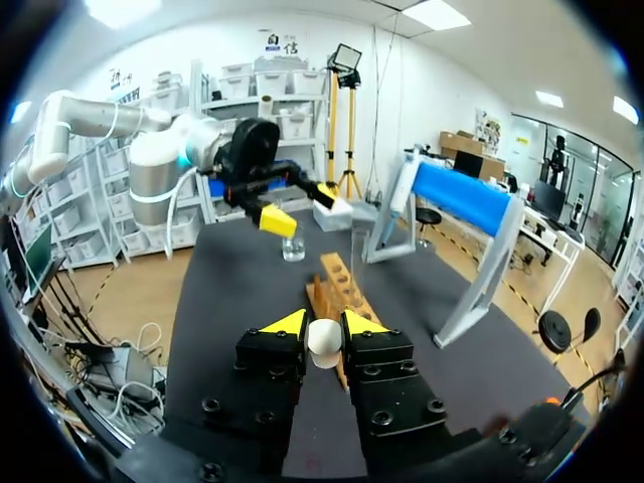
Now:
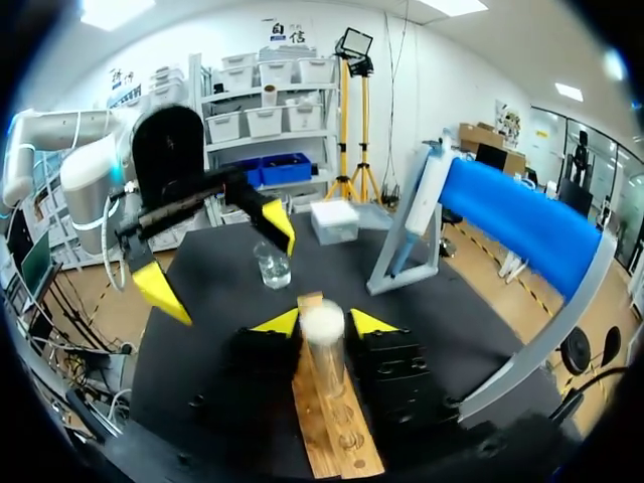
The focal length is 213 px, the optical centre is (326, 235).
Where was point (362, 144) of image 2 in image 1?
[348, 152]
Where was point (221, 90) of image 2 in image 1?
[219, 97]
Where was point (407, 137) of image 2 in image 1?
[389, 145]
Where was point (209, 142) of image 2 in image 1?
hidden
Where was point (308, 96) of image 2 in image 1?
[301, 106]
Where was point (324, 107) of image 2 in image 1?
[313, 117]
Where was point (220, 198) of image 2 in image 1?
[216, 201]
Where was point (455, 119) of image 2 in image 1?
[436, 128]
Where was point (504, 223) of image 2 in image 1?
[451, 200]
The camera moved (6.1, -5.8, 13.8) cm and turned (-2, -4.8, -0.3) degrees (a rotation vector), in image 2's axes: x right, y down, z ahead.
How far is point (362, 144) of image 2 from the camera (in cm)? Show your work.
Match in image 1: (348, 152)
Lens distortion: too large to triangulate
Depth by eye ≈ 182.0 cm
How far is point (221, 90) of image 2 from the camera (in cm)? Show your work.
Match in image 1: (219, 97)
Lens distortion: too large to triangulate
Depth by eye ≈ 138.4 cm
